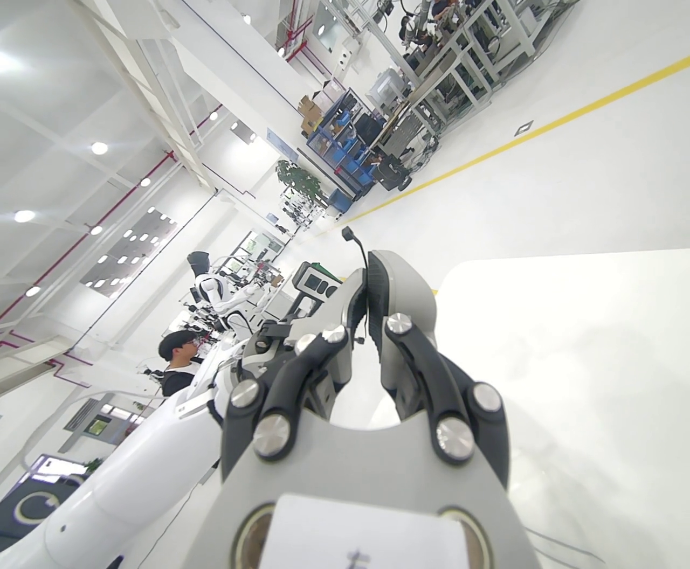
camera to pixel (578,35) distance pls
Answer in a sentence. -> The range from the camera to pixel (578,35) is 88.0 inches.
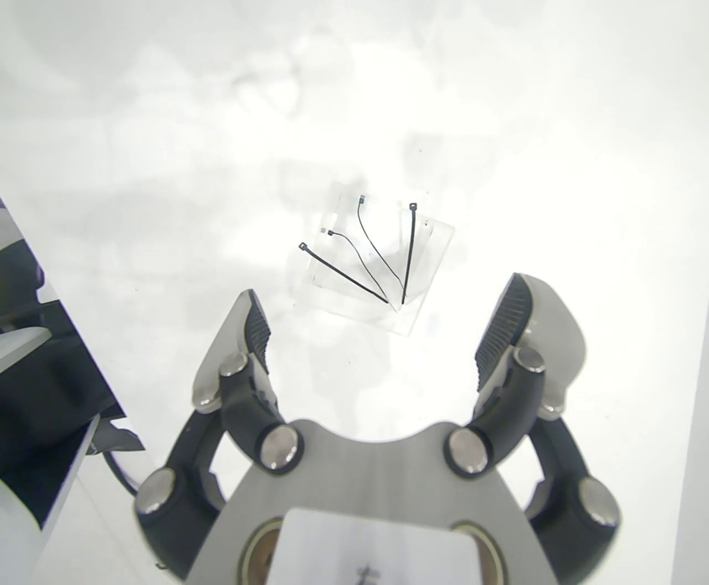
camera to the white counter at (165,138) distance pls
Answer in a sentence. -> The range from the camera to the white counter at (165,138) is 7.5 inches.
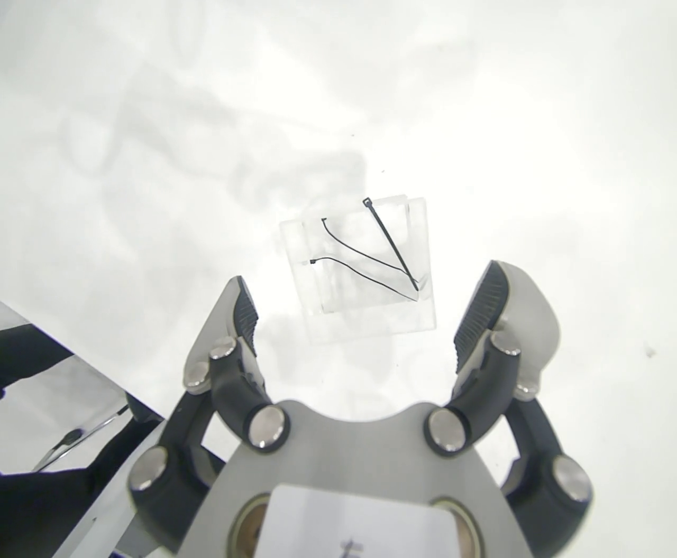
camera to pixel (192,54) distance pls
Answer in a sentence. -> The range from the camera to pixel (192,54) is 6.3 inches.
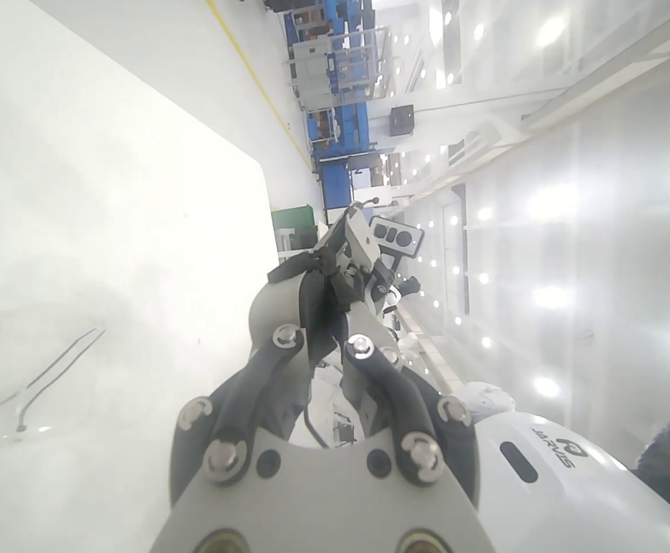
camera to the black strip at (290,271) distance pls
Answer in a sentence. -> The range from the camera to the black strip at (290,271) is 5.4 inches.
